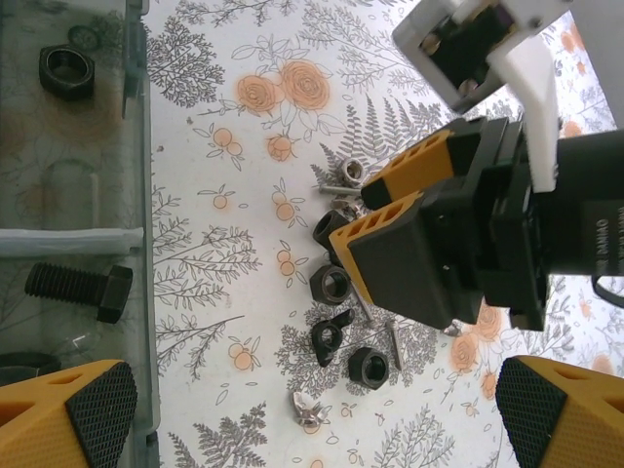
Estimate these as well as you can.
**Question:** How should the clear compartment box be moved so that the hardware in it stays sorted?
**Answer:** Keep it level and move it slowly so the parts don't spill or jump between compartments.

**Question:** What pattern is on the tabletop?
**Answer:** It has orange flowers with grey outlined leaves and fern-like sprigs on a white background.

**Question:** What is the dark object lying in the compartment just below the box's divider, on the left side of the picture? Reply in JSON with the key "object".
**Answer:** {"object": "bolt"}

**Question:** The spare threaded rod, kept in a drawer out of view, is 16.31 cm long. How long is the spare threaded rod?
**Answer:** 16.31 cm

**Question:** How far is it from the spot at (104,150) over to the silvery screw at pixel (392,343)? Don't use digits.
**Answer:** twenty-two centimetres

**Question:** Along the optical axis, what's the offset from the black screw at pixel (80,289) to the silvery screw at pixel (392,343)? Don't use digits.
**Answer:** ten centimetres

